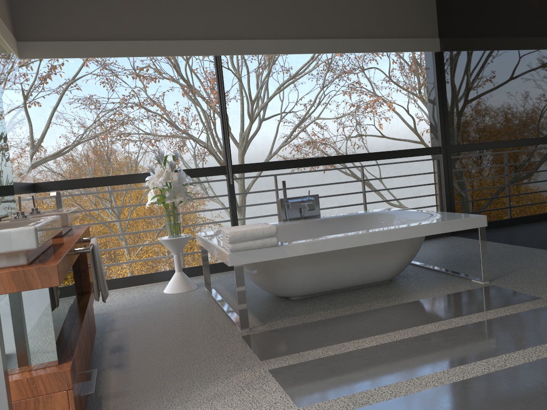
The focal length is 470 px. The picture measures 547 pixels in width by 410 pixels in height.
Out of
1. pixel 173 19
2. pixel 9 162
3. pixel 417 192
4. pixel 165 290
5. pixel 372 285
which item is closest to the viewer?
pixel 9 162

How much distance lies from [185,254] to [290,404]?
596 cm

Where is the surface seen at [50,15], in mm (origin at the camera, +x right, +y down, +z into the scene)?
(-2009, -1663, 4266)

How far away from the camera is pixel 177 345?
111 inches

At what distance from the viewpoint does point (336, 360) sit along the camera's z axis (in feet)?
7.82

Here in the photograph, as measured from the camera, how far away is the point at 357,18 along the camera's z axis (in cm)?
520

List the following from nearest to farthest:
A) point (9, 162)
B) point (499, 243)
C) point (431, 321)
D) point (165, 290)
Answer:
1. point (431, 321)
2. point (9, 162)
3. point (165, 290)
4. point (499, 243)

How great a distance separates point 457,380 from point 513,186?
324 cm

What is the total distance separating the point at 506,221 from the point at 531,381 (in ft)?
10.5

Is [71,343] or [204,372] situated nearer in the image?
[71,343]

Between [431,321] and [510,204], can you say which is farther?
[510,204]

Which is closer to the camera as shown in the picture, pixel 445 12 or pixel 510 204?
pixel 510 204

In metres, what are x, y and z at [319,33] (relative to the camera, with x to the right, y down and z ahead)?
(0.49, -1.78, 5.07)

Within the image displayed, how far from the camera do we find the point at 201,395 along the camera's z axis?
213 centimetres

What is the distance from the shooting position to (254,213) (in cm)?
632

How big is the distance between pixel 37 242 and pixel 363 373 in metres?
1.51

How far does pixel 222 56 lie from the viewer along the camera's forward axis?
22.2 feet

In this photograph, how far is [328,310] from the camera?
3.21 meters

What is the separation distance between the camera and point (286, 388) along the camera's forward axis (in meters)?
2.13

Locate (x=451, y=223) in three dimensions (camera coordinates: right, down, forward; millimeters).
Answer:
(1276, 170, 3393)

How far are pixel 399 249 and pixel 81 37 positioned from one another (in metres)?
3.38

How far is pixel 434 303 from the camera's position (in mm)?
3147

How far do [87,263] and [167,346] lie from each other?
30.3 inches
